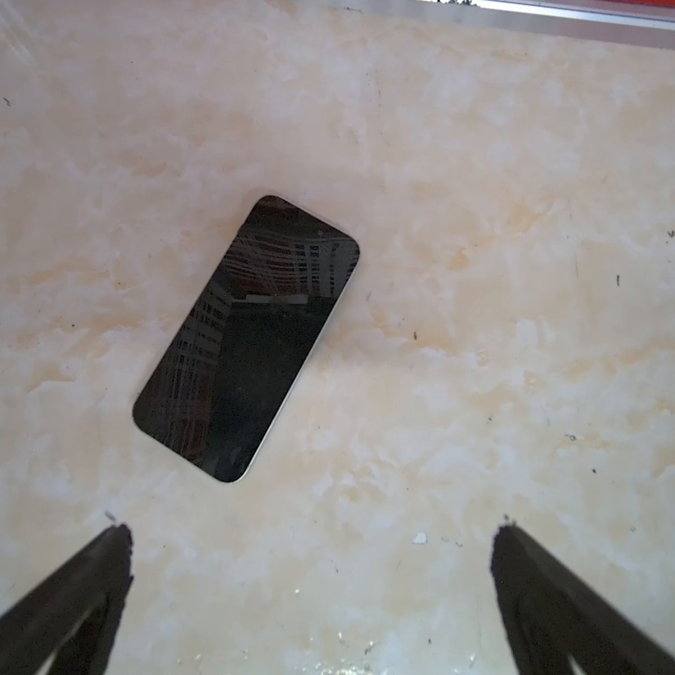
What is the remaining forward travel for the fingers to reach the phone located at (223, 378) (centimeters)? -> 11.5 centimeters from the fingertips.
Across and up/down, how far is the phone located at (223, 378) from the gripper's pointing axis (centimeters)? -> You'd move 4.6 centimeters left and 2.6 centimeters down.
